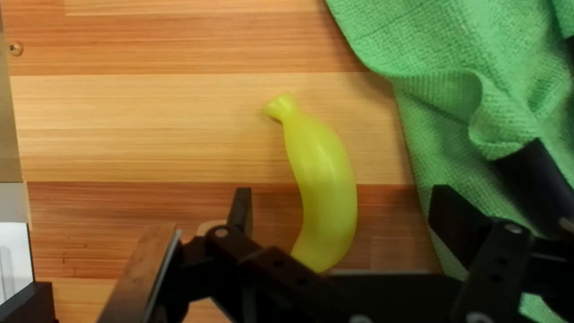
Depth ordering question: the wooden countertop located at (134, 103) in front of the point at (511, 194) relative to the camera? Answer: no
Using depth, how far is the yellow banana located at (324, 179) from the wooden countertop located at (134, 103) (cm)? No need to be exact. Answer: It comes to 11 cm.
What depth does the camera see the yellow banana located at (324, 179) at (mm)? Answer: Close to 160 mm.
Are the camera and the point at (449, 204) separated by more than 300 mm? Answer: no
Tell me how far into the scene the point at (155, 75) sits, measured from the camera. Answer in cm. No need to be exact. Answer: About 18 cm.
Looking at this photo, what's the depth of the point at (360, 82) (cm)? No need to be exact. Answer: Roughly 18 cm.
